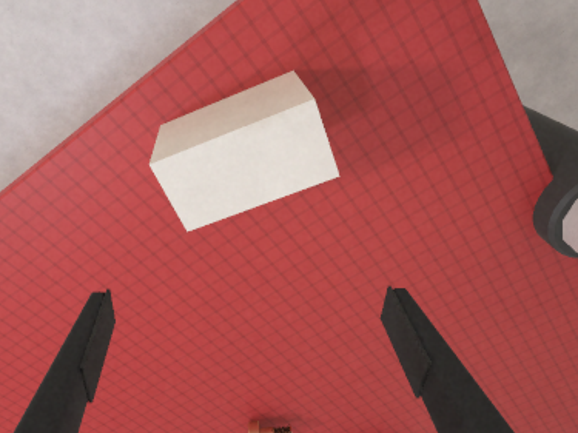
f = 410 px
Determine the distance from the block seen at (242, 151) to the point at (396, 426).
(A) 43.5 cm
(B) 65.7 cm
Answer:
(A) 43.5 cm
Determine the distance from the point at (330, 185) to the point at (335, 63).
(A) 16.1 cm
(B) 9.6 cm
(C) 5.7 cm
Answer:
(B) 9.6 cm
Determine the distance from the point at (120, 259) to the point at (54, 325).
(A) 19.4 cm
(B) 10.4 cm
(C) 5.6 cm
Answer:
(B) 10.4 cm
